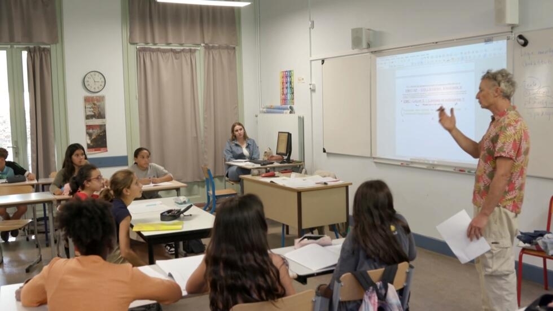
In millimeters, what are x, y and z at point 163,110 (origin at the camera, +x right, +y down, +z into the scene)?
(-1691, -675, 7918)

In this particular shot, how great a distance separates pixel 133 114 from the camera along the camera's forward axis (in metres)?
7.77

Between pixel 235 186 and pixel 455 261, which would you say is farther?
pixel 235 186

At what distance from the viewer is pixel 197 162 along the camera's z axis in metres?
8.18

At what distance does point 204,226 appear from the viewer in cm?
369

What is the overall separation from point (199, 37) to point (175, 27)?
0.39 metres

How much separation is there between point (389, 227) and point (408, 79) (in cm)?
336

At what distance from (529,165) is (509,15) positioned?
4.02 ft

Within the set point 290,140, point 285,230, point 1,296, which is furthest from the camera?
point 290,140

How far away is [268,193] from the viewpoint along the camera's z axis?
5.57 meters

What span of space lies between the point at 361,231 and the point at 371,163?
379cm

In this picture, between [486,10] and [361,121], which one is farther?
[361,121]

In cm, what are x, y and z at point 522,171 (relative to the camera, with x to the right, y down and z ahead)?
(137, 9, 294)

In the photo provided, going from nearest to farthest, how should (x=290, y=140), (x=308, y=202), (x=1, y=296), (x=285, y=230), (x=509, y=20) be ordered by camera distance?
(x=1, y=296) < (x=509, y=20) < (x=308, y=202) < (x=285, y=230) < (x=290, y=140)

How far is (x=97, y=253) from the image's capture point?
6.57 ft

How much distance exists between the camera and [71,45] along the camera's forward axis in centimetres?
733

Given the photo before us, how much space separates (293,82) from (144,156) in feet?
8.66

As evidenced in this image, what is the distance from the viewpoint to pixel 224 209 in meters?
2.11

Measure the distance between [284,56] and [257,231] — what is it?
6.01 meters

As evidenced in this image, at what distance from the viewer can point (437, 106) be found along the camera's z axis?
5234 mm

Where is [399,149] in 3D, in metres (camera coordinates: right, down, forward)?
(1.33, -0.06, 5.73)

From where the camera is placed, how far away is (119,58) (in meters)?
7.64

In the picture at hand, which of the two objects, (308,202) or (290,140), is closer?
(308,202)
